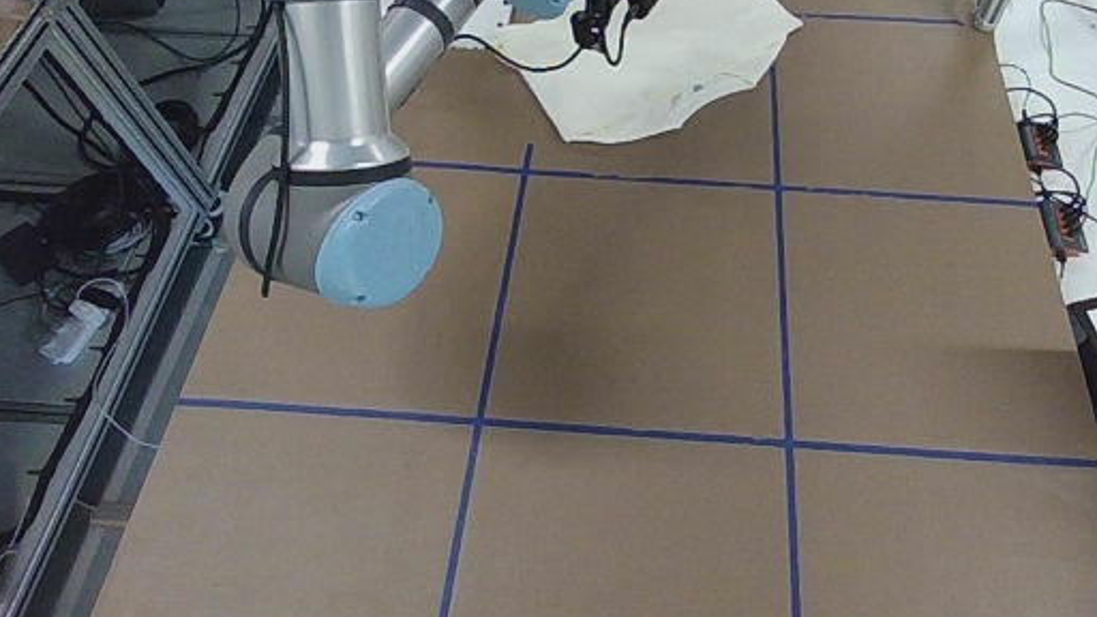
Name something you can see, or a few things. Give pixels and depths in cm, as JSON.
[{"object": "black orange connector module", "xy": [1040, 136], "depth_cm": 137.7}]
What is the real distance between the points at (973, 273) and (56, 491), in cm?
185.6
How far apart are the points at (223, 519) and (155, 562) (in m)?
0.081
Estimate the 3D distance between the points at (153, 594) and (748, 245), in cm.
86.3
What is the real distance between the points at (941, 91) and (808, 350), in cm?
55.8
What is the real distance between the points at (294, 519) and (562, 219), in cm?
52.7
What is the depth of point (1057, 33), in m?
1.583
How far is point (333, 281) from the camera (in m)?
0.656
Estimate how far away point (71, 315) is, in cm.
185.9
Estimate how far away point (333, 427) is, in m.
1.014
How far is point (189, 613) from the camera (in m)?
0.894
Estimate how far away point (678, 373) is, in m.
1.059
